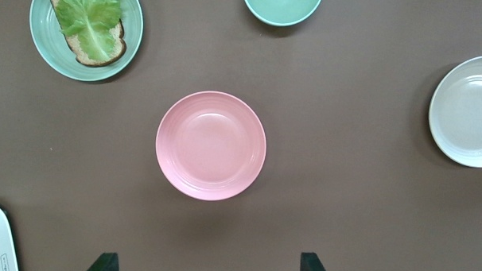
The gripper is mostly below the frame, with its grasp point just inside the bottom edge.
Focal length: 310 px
* **the round pale pink plate at pixel [210, 135] offset from gripper (L/R) (cm; use signs: + is right):** -2.7
* **sensor-to-round pale pink plate at pixel [210, 135] distance (cm):** 57.0
